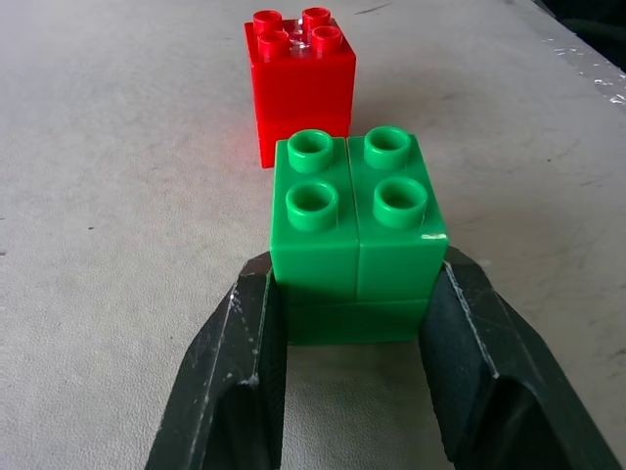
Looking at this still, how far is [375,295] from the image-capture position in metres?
0.082

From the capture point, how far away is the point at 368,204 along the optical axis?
3.06 inches

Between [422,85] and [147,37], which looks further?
[147,37]

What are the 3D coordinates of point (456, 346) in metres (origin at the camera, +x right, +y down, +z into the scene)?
(0.027, 0.020, 0.071)

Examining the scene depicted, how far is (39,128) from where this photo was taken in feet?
0.495

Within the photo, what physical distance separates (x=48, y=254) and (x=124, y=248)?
2.2 centimetres

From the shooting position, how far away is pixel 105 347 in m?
0.092

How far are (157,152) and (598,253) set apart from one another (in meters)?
0.149

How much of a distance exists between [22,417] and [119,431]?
22 mm

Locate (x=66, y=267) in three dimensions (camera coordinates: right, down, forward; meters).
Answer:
(-0.070, 0.009, 0.108)

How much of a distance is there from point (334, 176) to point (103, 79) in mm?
148

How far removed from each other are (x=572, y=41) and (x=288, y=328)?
22.5cm

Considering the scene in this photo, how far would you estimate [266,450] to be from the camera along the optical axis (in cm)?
7.2

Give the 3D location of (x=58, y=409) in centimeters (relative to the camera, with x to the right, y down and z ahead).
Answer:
(-5.6, 3.8, 8.3)

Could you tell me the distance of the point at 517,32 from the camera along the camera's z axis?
0.214m

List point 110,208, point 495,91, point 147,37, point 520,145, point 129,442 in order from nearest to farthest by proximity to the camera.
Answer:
point 129,442
point 110,208
point 520,145
point 495,91
point 147,37

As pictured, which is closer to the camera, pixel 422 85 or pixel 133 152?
pixel 133 152

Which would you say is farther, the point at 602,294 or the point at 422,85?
the point at 422,85

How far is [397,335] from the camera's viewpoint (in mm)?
92

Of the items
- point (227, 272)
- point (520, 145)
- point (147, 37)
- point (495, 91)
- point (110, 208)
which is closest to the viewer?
point (227, 272)

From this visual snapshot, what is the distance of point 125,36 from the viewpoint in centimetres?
20.6

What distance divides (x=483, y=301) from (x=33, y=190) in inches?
5.51

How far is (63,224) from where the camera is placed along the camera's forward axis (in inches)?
4.65
